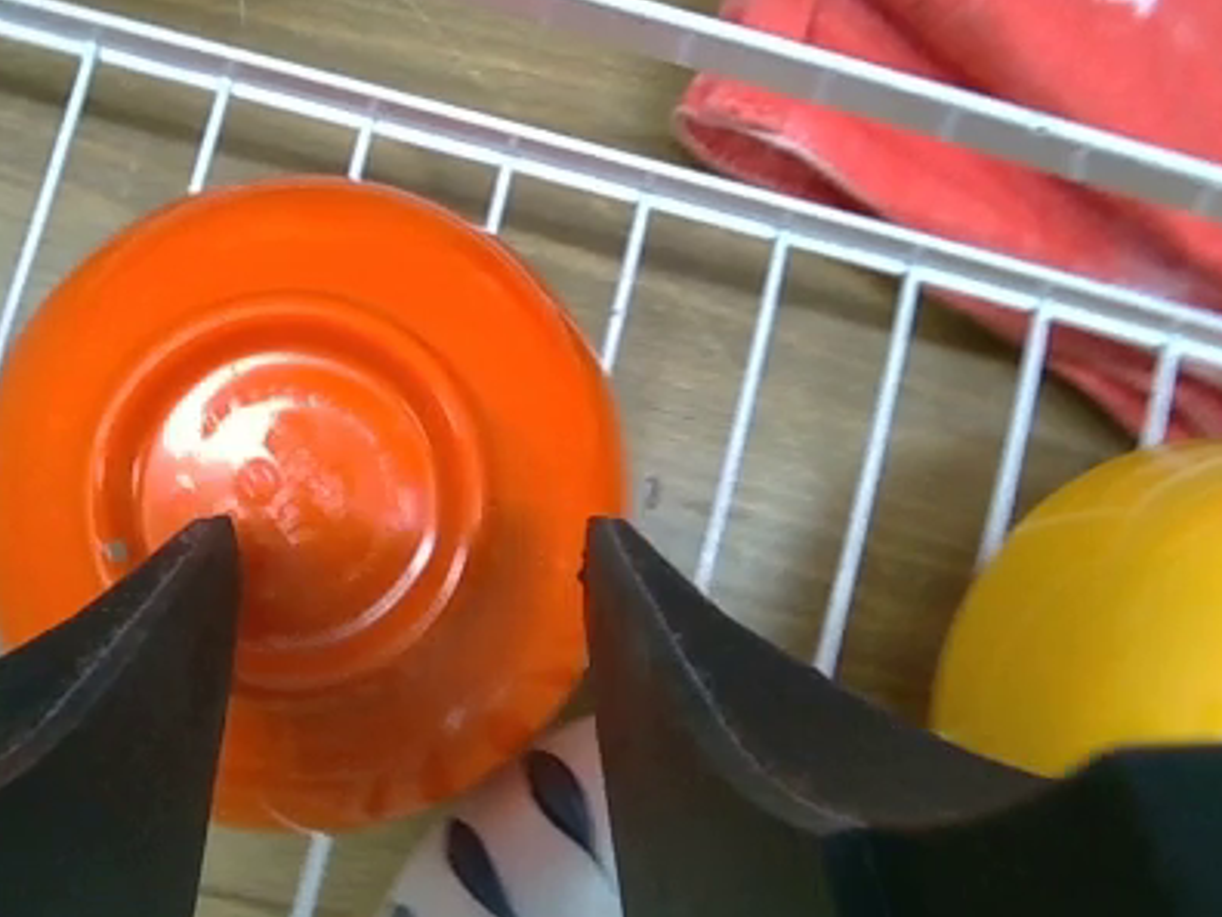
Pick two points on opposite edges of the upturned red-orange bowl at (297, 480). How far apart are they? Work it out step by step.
Physical size ≈ 9.3 cm
Opposite edges: (60, 285), (564, 703)
Size in the image = √((564 - 60)² + (703 - 285)²) = 655 px
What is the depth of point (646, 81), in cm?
27.3
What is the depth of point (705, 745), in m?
0.079
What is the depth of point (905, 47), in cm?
24.3
